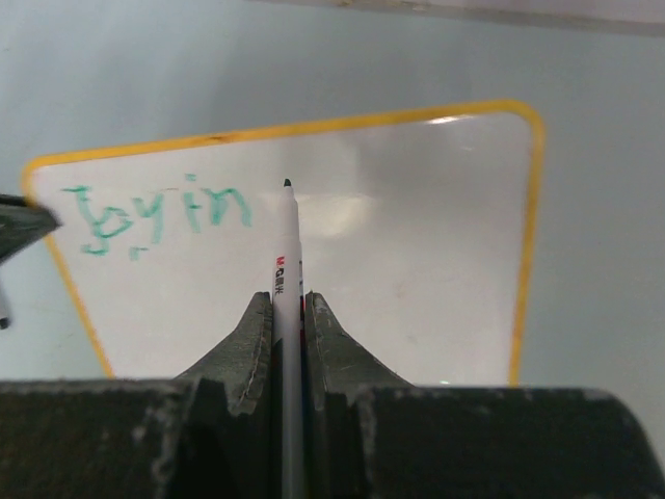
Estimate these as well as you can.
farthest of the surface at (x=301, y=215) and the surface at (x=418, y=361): the surface at (x=418, y=361)
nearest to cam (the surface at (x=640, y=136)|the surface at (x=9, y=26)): the surface at (x=640, y=136)
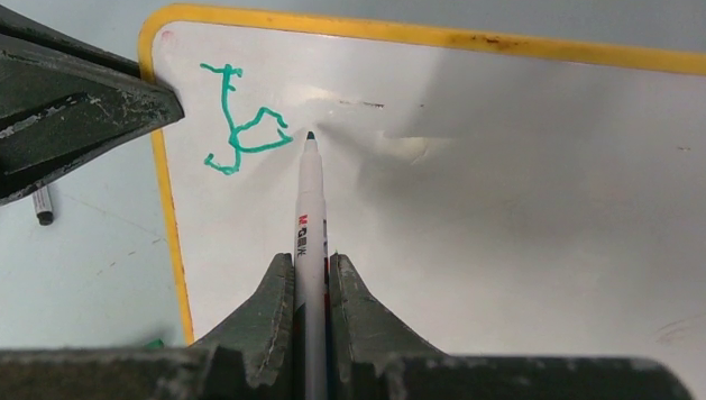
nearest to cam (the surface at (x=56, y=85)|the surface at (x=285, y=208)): the surface at (x=56, y=85)
